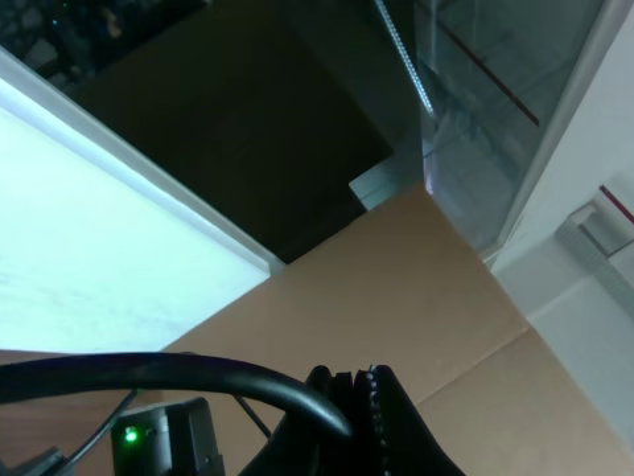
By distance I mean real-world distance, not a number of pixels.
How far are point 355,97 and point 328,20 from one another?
0.35 metres

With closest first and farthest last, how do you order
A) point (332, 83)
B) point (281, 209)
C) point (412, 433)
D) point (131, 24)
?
point (412, 433)
point (281, 209)
point (332, 83)
point (131, 24)

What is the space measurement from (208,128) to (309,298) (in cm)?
62.3

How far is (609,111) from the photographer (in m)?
1.42

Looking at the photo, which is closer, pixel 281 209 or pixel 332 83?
pixel 281 209

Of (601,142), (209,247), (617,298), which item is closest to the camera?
(209,247)

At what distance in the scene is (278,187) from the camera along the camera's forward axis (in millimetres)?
1160

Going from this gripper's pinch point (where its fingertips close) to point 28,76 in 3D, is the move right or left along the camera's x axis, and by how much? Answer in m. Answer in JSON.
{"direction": "left", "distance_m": 0.278}

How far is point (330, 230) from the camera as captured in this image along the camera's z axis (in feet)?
3.38

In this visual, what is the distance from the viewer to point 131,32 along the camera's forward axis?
4.832 feet

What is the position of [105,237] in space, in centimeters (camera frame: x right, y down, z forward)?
(-29.7, -0.1, 62.9)

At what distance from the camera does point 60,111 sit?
46.0cm

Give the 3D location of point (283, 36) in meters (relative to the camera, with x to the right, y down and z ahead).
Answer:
(-0.101, -0.620, 1.330)

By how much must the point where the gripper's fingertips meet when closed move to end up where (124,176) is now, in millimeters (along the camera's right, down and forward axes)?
(-249, -111, 468)

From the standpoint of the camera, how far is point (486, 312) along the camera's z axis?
0.87 meters

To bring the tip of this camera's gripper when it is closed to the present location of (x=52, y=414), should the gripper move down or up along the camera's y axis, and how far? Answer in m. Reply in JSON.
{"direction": "down", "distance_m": 0.249}

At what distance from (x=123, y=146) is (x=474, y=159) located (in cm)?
330.5

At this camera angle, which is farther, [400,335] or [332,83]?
[332,83]

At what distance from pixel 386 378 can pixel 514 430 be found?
34.24 inches

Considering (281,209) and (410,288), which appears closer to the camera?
(410,288)

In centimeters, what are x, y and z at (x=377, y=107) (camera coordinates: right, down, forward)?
(16.7, -35.7, 117.0)

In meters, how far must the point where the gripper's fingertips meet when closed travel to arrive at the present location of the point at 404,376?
0.84

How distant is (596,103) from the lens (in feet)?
4.22

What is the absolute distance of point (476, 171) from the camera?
11.224ft

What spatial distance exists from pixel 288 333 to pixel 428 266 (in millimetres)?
343

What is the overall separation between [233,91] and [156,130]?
0.26 metres

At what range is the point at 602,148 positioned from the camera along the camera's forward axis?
182.1 centimetres
